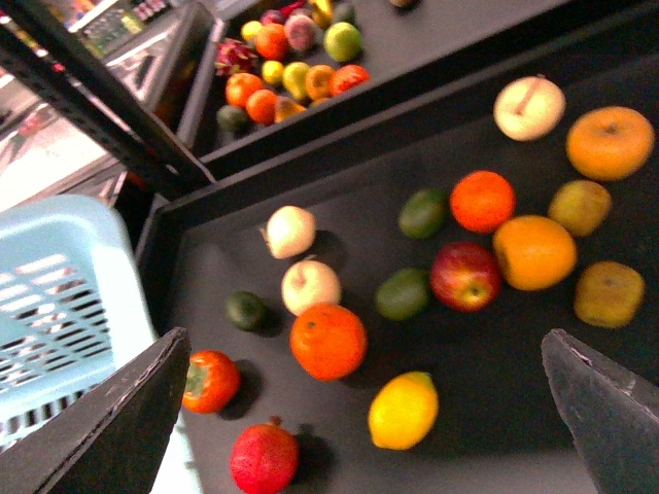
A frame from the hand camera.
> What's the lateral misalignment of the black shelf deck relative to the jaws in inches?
Right: 6.5 inches.
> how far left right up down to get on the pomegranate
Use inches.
Left: 3.2 inches and down: 14.2 inches.
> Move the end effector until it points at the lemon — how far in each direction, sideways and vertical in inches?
Right: 2.7 inches and down: 11.4 inches.
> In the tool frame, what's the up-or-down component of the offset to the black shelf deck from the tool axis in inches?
Down: 12.1 inches.
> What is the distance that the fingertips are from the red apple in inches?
Approx. 15.5 inches.
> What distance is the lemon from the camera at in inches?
Approx. 16.9 inches.
